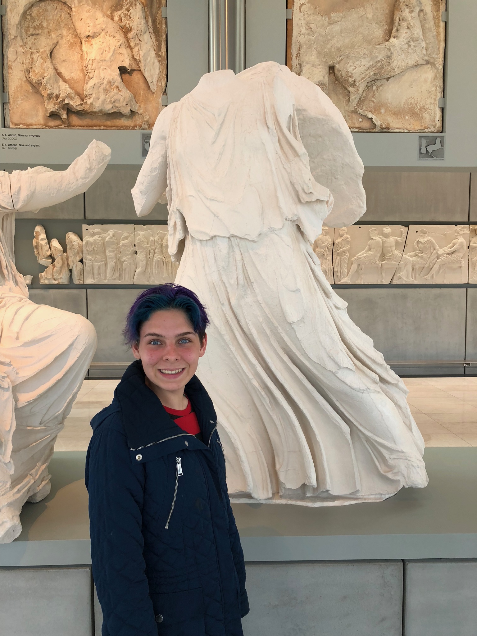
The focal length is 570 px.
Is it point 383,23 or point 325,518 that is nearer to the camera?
point 325,518

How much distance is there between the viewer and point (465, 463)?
3.32m

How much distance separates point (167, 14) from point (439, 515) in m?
6.42

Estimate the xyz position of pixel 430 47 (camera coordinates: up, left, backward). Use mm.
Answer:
(3342, -2381, -7109)

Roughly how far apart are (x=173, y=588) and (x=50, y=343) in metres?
1.46

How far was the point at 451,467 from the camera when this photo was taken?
325 centimetres

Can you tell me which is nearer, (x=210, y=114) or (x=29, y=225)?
(x=210, y=114)

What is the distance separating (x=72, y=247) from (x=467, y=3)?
20.0 feet

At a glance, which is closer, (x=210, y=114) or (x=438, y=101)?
(x=210, y=114)

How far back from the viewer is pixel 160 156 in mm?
2816

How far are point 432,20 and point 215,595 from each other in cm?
757

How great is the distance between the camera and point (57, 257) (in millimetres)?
8461

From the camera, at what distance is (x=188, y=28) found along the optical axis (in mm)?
6766

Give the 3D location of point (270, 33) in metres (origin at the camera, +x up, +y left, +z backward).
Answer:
(3.38, -0.39, -6.83)

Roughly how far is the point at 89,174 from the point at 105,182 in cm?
601

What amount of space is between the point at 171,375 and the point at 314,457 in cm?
140

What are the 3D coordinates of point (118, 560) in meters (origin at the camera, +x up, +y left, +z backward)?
(-0.57, 0.28, -1.35)

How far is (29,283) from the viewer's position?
850 centimetres

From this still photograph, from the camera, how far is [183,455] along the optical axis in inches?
57.6

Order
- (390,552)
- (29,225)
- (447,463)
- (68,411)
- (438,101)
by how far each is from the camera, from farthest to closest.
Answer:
1. (29,225)
2. (438,101)
3. (447,463)
4. (68,411)
5. (390,552)

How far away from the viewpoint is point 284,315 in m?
2.56

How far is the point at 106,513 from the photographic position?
1.37m

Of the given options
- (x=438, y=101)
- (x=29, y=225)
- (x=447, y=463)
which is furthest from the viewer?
(x=29, y=225)
